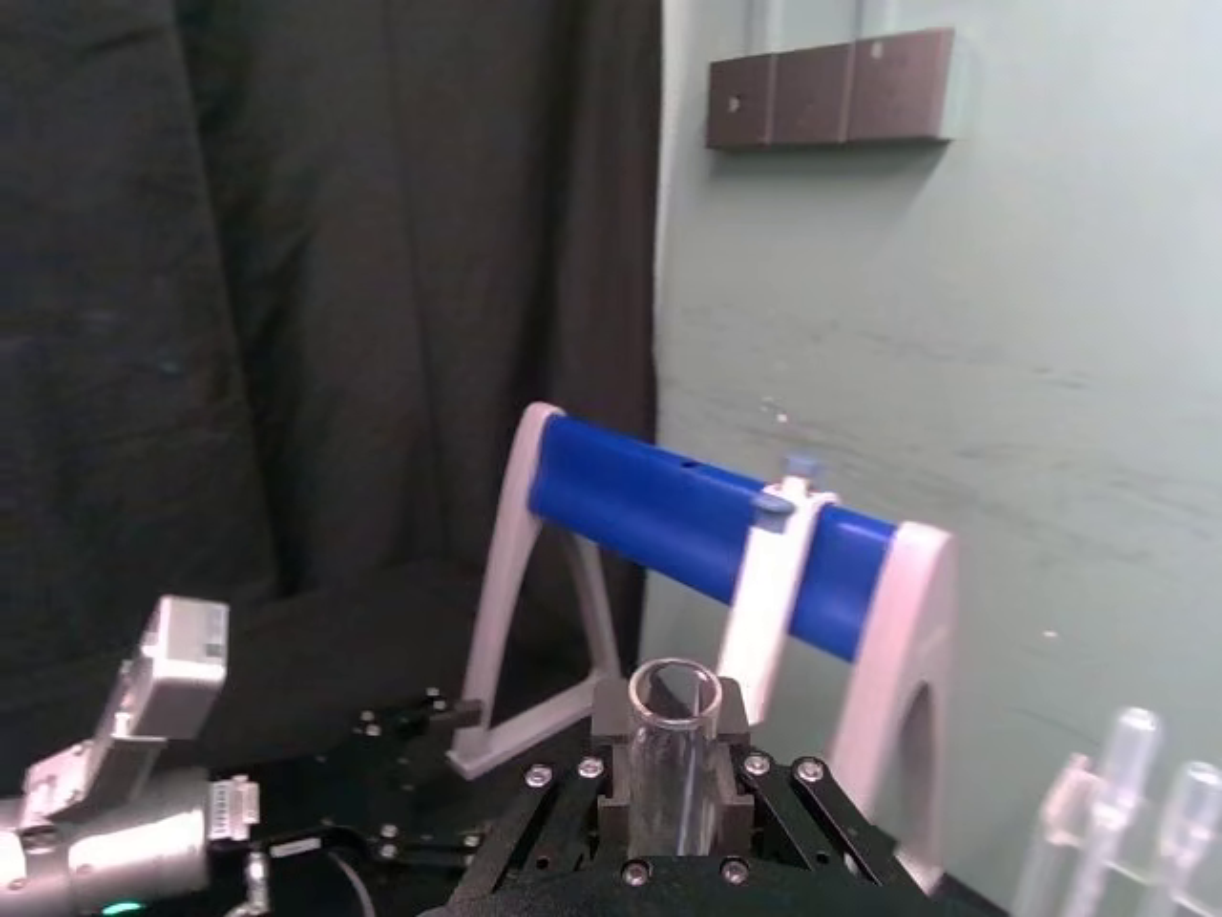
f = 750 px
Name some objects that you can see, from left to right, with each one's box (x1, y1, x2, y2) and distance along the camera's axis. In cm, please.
black curtain: [0, 0, 661, 791]; 73.0 cm
blue and white rack: [451, 403, 955, 888]; 36.0 cm
brown switch box: [706, 53, 775, 149]; 78.7 cm
brown switch box: [771, 44, 852, 145]; 72.8 cm
brown switch box: [848, 29, 955, 141]; 66.7 cm
white pipette: [1062, 709, 1161, 917]; 28.5 cm

